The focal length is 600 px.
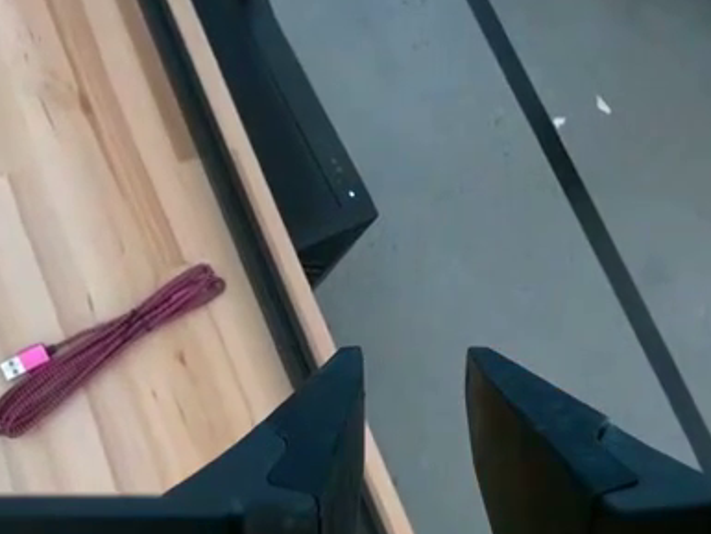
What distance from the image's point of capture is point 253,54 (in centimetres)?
92.3

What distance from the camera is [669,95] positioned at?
5.957ft

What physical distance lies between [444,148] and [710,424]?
987 millimetres

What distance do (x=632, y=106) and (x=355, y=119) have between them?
87.2 centimetres

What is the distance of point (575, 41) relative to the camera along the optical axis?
1.769 meters

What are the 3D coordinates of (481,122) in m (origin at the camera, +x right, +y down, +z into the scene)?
(0.333, -0.383, 1.591)

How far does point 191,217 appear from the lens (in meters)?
0.457

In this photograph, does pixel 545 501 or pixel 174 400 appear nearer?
pixel 545 501

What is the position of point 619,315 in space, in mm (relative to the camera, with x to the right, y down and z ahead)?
(684, 125, 1544)

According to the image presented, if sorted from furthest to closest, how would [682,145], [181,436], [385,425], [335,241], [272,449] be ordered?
[682,145]
[385,425]
[335,241]
[181,436]
[272,449]

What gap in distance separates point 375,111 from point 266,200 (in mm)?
1097

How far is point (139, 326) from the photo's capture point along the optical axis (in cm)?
41.8

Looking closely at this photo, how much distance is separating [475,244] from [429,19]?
2.140 feet

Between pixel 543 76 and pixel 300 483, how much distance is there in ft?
5.947

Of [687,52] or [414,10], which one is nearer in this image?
[414,10]

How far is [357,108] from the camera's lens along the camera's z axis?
1499mm

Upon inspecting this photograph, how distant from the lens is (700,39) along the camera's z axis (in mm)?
1921

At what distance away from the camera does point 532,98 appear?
1.664 metres

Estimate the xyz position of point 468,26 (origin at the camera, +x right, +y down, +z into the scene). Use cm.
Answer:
(31.5, -67.3, 167.4)

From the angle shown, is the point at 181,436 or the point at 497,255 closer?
the point at 181,436

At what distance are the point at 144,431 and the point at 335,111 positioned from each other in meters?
1.183

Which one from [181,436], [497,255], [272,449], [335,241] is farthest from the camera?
[497,255]

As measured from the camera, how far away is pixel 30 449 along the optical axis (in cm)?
38.8
